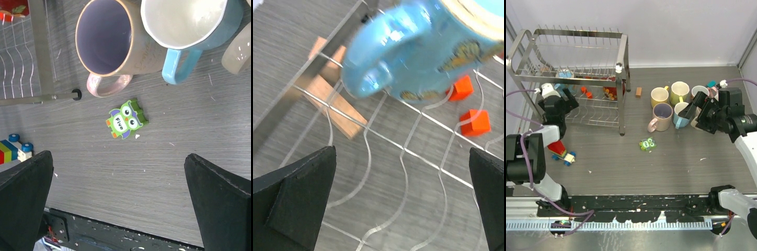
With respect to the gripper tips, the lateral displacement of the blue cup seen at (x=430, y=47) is 18 millimetres to the right.
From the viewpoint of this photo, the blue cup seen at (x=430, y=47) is 141 millimetres away.
